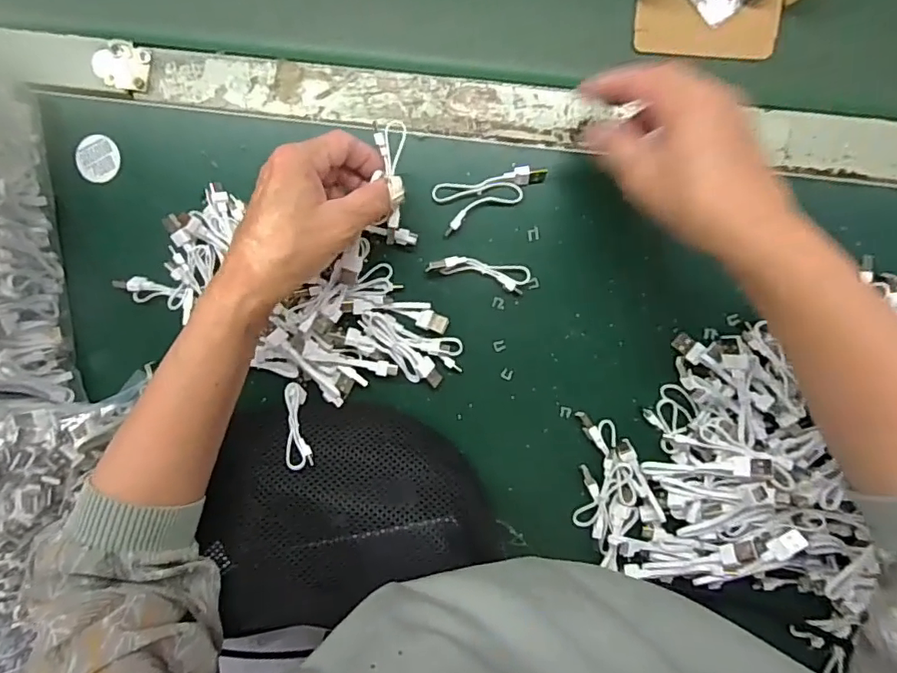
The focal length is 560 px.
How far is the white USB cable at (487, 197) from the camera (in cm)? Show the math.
Edges: (450, 220), (547, 174)
Actual size: about 7.7 cm
Size in the image = sqrt((547 - 450)^2 + (220 - 174)^2) = 107 px
Depth = focal length * actual size / size in the image = 560 * 7.7 / 107 = 40.3 cm
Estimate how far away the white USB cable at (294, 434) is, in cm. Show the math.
Edges: (296, 381), (298, 471)
Actual size: about 6.4 cm
Size in the image = sqrt((298 - 296)^2 + (471 - 381)^2) = 90 px
Depth = focal length * actual size / size in the image = 560 * 6.4 / 90 = 39.8 cm
